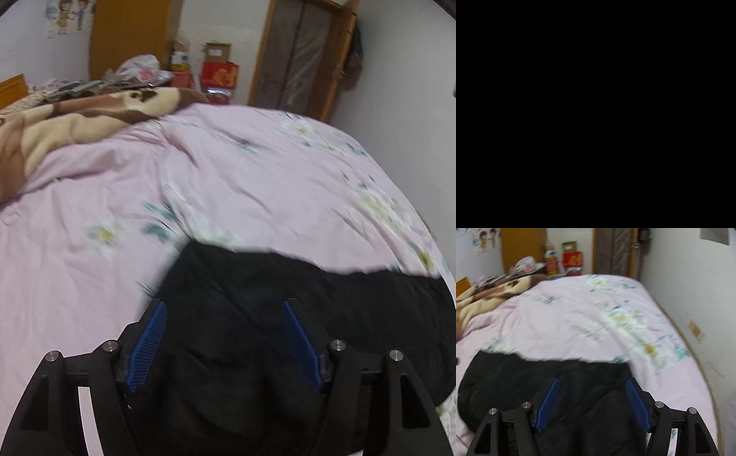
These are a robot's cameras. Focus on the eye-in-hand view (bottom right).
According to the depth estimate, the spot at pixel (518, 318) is 55cm from the camera.
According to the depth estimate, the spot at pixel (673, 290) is 123cm from the camera.
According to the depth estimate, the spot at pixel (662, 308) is 153cm from the camera.
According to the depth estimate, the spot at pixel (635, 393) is 9cm from the camera.
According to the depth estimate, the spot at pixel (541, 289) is 84cm from the camera.
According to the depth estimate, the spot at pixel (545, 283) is 92cm from the camera.
